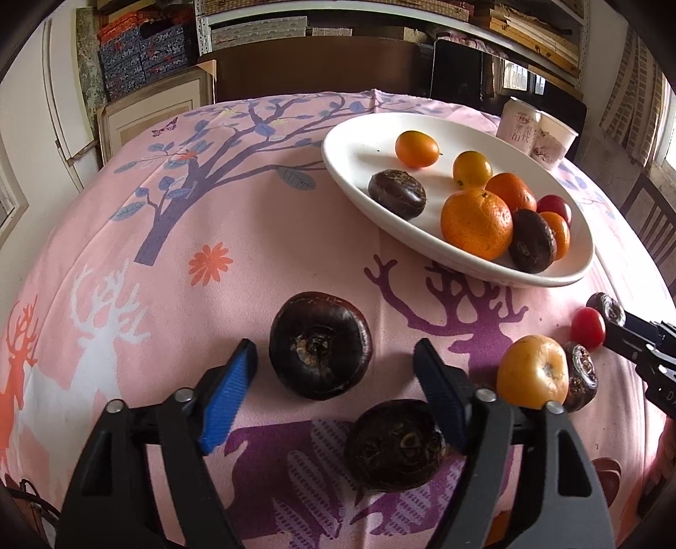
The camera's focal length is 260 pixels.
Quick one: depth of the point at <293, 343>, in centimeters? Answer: 9.8 centimeters
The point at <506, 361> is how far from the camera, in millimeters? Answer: 99 millimeters
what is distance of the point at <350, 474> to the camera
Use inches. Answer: 3.4 inches
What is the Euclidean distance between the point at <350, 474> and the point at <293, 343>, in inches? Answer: 2.5 inches
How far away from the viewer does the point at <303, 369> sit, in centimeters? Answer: 9.6 centimeters
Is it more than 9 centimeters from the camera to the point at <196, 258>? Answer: Yes
